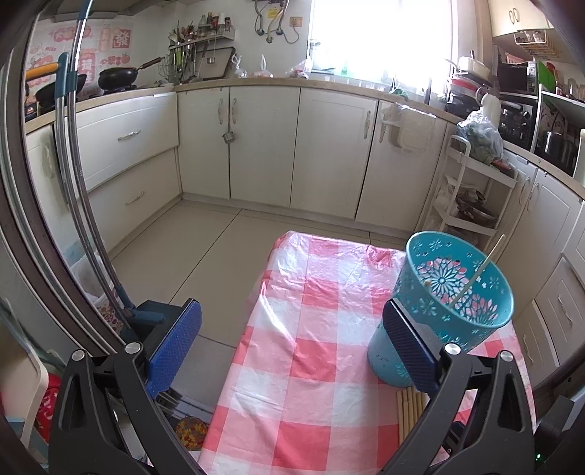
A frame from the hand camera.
Q: In terms of depth, which comes first from the camera: point (272, 127) or point (118, 328)?
A: Point (118, 328)
Q: In terms of depth, which comes first from the camera: point (213, 198) or point (238, 250)?
A: Point (238, 250)
Q: Distance, point (238, 250) to point (438, 86) (centimeters)? No need to be exact.
A: 177 centimeters
Q: Tell me the distance between point (272, 127) and point (253, 166). I need it in centimeters. No need to be exact.
A: 25 centimeters
Q: How far away does point (253, 166) sit from the point where this was shot (centimeters)? No need to be exact.
A: 118 centimeters
Q: Guess how far point (413, 72) is from the lens. I need it in centimeters. No need to be exact.
A: 111 centimeters
Q: What's the z-distance of point (438, 86) from the camera (centimeters)? No need to be exact.
A: 109 centimeters
